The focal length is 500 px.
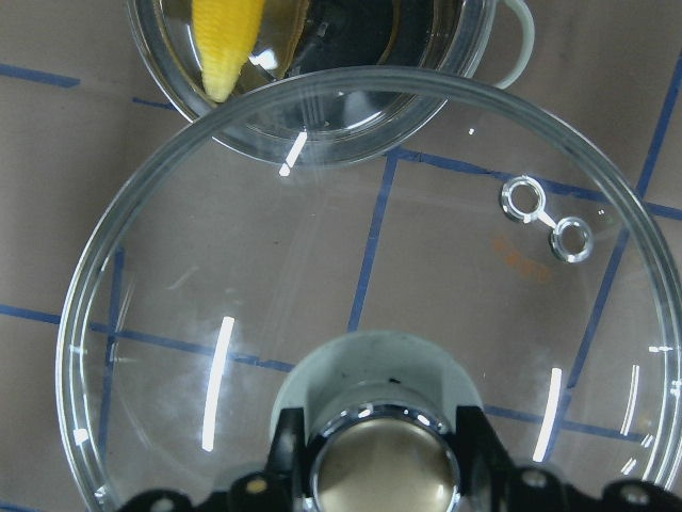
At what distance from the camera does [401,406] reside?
0.14 m

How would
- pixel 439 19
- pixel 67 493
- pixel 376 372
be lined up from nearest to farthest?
pixel 376 372 → pixel 439 19 → pixel 67 493

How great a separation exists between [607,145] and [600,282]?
0.435ft

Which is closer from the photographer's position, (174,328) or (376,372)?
(376,372)

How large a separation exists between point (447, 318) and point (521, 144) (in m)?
0.18

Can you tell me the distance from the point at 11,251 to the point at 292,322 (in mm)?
296

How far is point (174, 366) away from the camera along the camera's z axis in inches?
18.93

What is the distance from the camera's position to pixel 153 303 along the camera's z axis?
0.48 metres

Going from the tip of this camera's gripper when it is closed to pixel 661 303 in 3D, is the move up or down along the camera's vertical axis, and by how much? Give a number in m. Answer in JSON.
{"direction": "up", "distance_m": 0.039}

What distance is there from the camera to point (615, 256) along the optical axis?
486 millimetres

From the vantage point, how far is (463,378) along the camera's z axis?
0.525ft

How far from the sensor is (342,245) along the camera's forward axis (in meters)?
0.49

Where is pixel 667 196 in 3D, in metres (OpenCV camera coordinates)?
(0.309, -0.057, 0.471)

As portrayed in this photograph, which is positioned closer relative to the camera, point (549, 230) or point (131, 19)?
point (131, 19)

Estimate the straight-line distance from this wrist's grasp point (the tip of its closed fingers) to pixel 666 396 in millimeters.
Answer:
128

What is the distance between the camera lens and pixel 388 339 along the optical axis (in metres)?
0.16

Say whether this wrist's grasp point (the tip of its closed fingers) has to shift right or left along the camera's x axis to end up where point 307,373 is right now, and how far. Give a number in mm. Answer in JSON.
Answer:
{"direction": "left", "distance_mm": 23}

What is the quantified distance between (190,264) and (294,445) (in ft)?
1.20

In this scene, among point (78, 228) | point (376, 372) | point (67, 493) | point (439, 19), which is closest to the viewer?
point (376, 372)

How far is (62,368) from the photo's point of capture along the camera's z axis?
18.6 cm

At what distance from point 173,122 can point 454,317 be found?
33.5cm

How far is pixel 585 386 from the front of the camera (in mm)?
515

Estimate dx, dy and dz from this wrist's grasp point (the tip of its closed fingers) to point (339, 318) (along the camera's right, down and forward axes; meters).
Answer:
(-0.016, 0.006, 0.347)

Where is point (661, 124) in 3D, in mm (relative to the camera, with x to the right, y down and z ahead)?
(295, -122, 457)

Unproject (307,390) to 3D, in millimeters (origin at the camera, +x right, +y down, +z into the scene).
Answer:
(-11, 43, 158)

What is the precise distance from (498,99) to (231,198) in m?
0.32

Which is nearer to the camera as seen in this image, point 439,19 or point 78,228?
point 439,19
